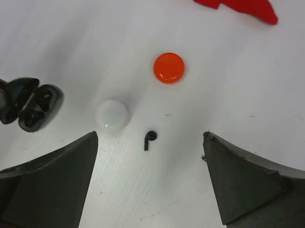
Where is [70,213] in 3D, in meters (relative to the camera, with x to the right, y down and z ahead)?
(-0.044, 0.054, 0.099)

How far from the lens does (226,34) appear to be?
300mm

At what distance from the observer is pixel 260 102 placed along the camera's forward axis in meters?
0.281

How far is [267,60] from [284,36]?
0.161 feet

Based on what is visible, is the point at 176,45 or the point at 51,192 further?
the point at 176,45

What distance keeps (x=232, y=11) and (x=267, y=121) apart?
0.188 meters

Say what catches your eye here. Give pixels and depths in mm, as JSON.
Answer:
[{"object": "earbud", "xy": [151, 139], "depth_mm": 281}]

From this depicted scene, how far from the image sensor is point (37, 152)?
0.985ft

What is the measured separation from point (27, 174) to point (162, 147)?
227mm

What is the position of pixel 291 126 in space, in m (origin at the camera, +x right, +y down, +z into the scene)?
(0.205, 0.018, 0.272)

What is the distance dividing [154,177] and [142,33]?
9.35 inches

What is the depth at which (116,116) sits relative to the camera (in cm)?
27.7

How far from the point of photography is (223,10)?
0.307 meters

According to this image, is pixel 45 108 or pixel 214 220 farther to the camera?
pixel 214 220

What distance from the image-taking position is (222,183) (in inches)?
4.34

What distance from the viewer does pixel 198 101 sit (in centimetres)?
29.0

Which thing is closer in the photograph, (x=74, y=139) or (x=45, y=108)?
(x=45, y=108)

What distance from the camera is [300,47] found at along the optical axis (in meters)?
0.287
